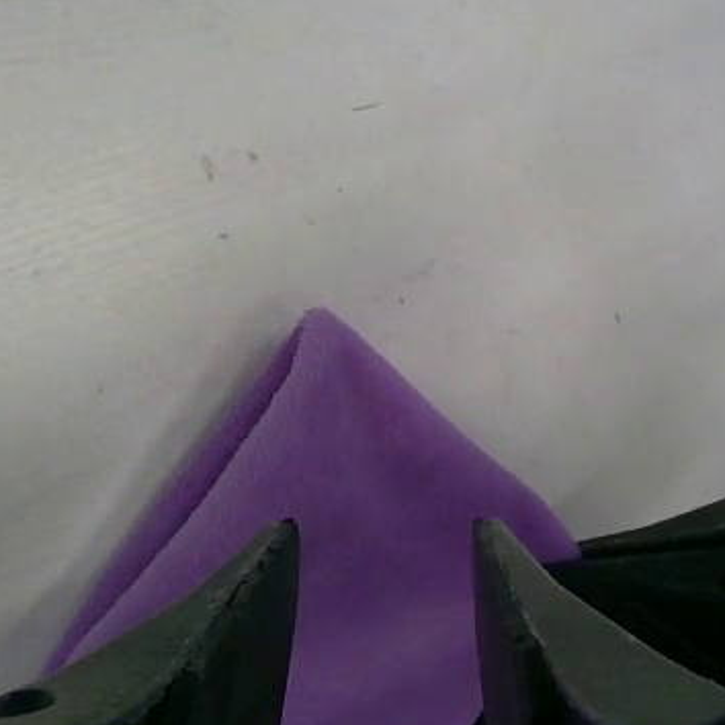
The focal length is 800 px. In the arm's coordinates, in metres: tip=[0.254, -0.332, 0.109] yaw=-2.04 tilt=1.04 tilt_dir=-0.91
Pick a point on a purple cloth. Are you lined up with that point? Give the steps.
Purple cloth: at (332, 445)
Going straight down, the gripper lands at: (209, 497)
Offset right in the picture: about 0.037 m
Offset up in the picture: about 0.014 m
Picture right, in the arm's axes = (cos(yaw), sin(yaw)) = (cos(-2.04), sin(-2.04)) = (-0.452, -0.892)
Picture up, in the arm's axes = (-sin(yaw), cos(yaw)) = (0.892, -0.452)
Move = offset right * picture right + offset up * picture up = 0.037 * (-0.452, -0.892) + 0.014 * (0.892, -0.452) = (-0.004, -0.039) m
Target = tip + move = (0.254, -0.332) + (-0.004, -0.039) = (0.250, -0.371) m
Length of the move = sqrt((-0.004)^2 + (-0.039)^2) = 0.039 m
Lined up (within 0.02 m)? 0.039 >= 0.02, so no
